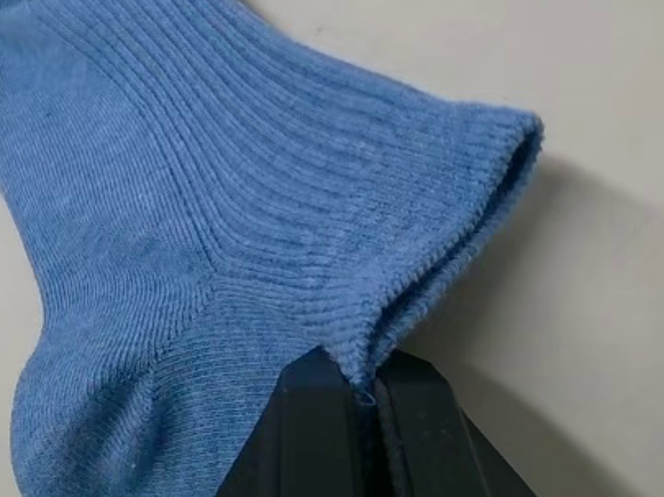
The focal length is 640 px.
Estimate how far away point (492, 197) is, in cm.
9.3
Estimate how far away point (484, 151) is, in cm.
9.1
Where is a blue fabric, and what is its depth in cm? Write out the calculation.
Location: (236, 200)
Opposite edges: (16, 477), (254, 17)
Span in the image = √((254 − 16)² + (477 − 17)²) = 518 px
Real span ≈ 10.6 cm
Depth = focal length × real span ÷ span in the image = 640 × 10.6 ÷ 518 = 13.1 cm
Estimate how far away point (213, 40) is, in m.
0.14
